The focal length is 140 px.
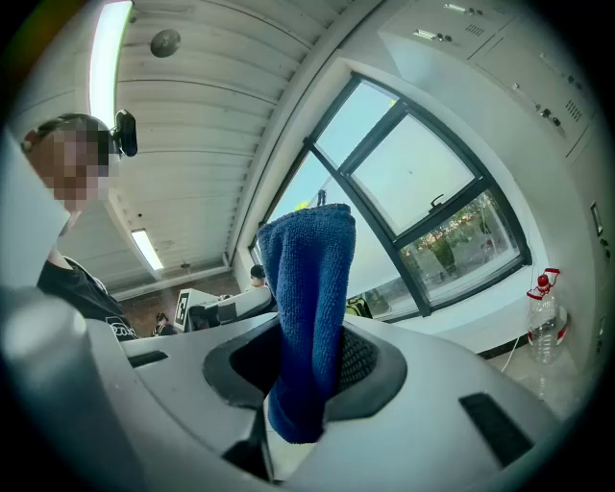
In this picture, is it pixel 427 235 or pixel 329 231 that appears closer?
pixel 329 231

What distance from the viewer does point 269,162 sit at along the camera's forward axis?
168.6 centimetres

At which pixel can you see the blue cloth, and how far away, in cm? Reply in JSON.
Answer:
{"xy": [309, 318], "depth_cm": 8.0}

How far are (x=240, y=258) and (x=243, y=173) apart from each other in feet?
6.458

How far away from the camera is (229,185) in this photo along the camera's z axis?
1.934 meters

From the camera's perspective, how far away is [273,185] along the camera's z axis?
2.023 m

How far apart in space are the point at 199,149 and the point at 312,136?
1.316 m

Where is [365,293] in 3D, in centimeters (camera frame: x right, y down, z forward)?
(64.5, 55.8, 151.7)

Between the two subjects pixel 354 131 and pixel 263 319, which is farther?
pixel 354 131

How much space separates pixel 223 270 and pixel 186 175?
278.9 centimetres

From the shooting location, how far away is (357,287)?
5.023ft

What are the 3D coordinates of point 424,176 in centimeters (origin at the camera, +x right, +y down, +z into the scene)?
(89.4, -52.1, 88.2)

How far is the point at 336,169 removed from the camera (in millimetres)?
1333

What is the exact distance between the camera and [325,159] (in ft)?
4.564

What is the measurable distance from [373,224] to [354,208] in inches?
10.80

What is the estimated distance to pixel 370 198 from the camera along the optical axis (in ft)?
4.067

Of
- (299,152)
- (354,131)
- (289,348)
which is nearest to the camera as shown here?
(289,348)

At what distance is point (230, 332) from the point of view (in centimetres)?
6.8
